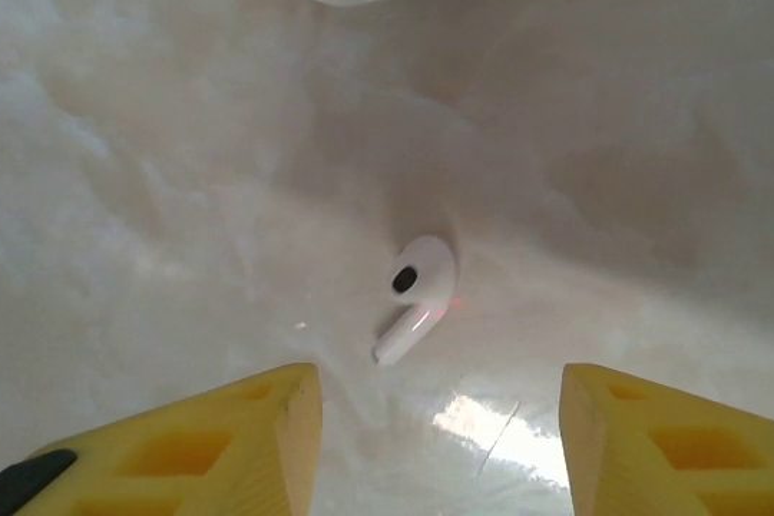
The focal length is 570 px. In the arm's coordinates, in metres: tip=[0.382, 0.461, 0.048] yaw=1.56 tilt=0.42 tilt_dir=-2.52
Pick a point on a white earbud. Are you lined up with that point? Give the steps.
White earbud: at (423, 285)
Spot straight below the gripper: (477, 322)
Offset right in the image ≈ -0.009 m
Offset up in the image ≈ 0.011 m
Image right, in the arm's axes = (cos(yaw), sin(yaw)) = (cos(1.56), sin(1.56)) = (0.011, 1.000)
Image up, in the arm's axes = (-sin(yaw), cos(yaw)) = (-1.000, 0.011)
Move = offset right × image right + offset up × image up = -0.009 × (0.011, 1.000) + 0.011 × (-1.000, 0.011) = (-0.011, -0.009) m
Target = tip + move = (0.382, 0.461) + (-0.011, -0.009) = (0.371, 0.452) m
Length of the move = √((-0.011)² + (-0.009)²) = 0.014 m
Lined up (within 0.02 m)? 0.014 < 0.02, so yes
